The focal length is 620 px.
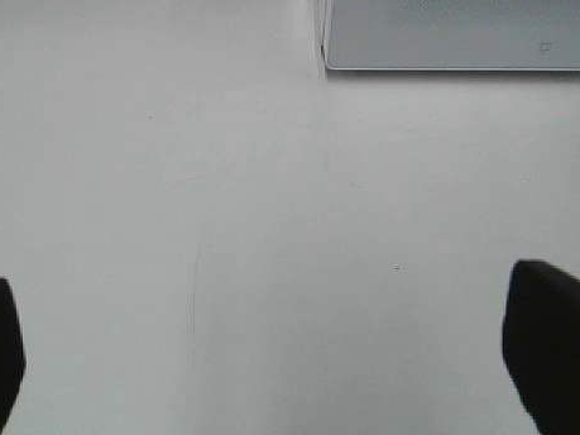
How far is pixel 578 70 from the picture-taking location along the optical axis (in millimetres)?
540

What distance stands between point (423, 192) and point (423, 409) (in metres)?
0.164

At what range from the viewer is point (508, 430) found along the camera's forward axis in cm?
36.8

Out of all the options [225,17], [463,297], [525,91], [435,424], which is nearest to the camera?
[435,424]

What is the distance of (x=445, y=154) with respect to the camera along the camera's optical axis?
1.623ft

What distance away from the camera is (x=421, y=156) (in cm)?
49.3

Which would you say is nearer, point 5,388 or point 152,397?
point 5,388

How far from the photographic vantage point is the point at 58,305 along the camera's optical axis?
0.405m

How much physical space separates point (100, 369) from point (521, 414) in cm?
24.8

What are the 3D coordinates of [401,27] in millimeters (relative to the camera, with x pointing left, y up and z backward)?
(-89, 153, -499)

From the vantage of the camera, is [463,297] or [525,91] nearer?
[463,297]

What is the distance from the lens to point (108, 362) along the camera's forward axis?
38.3 centimetres

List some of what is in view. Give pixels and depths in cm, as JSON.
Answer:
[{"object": "counter", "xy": [180, 162], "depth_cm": 48.4}]

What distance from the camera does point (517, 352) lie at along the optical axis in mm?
123

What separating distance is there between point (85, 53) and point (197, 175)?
7.33 inches

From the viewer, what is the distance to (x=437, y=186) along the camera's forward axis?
475 mm

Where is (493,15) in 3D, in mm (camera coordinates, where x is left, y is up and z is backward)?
(-160, 159, -493)

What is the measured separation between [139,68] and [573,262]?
38.2 centimetres
